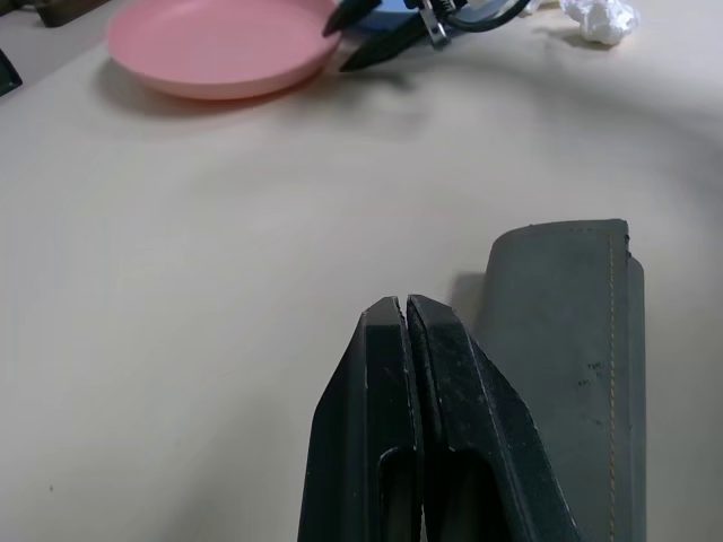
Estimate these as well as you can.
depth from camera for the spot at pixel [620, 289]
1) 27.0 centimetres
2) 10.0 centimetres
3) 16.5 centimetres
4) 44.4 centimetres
3) 16.5 centimetres
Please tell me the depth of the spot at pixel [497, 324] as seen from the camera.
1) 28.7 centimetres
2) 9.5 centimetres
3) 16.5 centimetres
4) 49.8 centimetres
3) 16.5 centimetres
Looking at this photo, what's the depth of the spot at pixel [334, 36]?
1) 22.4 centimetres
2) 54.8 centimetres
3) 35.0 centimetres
3) 35.0 centimetres
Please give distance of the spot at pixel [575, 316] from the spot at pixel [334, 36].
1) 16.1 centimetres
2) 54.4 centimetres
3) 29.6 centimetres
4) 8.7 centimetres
3) 29.6 centimetres
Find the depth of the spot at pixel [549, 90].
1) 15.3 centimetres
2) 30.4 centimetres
2) 30.4 centimetres
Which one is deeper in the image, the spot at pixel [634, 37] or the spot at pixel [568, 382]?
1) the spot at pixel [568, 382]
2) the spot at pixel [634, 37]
2) the spot at pixel [634, 37]
